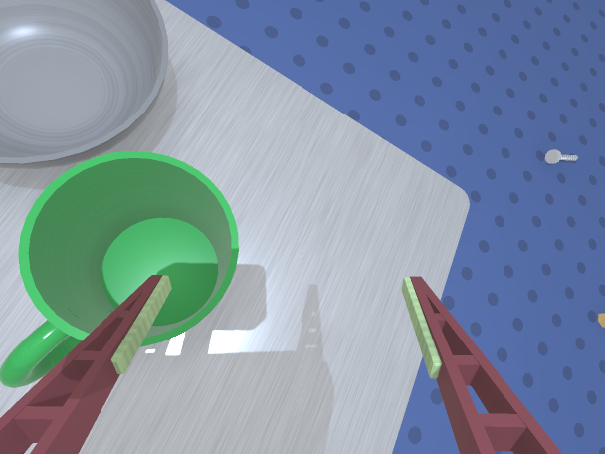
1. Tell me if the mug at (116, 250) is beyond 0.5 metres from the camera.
nope
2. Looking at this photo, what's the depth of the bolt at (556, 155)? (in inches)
14 inches or so.
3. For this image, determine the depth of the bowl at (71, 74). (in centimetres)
Close to 24 centimetres.
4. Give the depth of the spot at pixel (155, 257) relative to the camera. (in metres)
Estimated at 0.23 metres.
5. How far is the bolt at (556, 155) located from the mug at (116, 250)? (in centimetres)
About 41 centimetres, straight-line.
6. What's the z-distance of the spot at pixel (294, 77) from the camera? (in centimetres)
29 centimetres or so.
